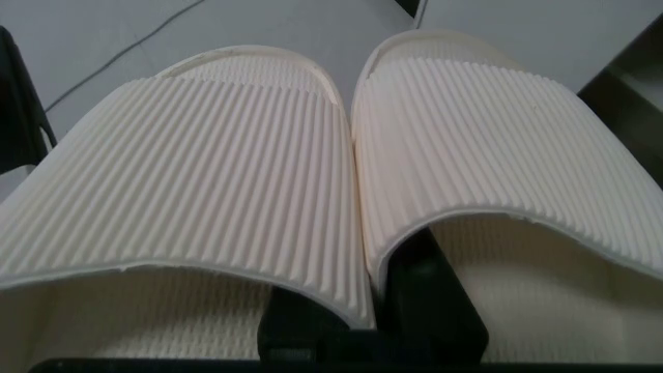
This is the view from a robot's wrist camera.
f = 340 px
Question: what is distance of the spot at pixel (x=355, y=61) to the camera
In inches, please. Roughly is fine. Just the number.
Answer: 35

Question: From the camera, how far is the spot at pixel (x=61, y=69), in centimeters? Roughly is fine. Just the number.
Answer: 97

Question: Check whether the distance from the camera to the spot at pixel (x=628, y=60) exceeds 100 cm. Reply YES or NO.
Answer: NO.

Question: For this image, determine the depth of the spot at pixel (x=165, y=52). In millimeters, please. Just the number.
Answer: 955

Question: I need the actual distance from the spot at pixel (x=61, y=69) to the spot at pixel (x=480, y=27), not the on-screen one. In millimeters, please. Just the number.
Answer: 1115

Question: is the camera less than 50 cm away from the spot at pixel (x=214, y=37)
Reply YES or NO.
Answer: NO.

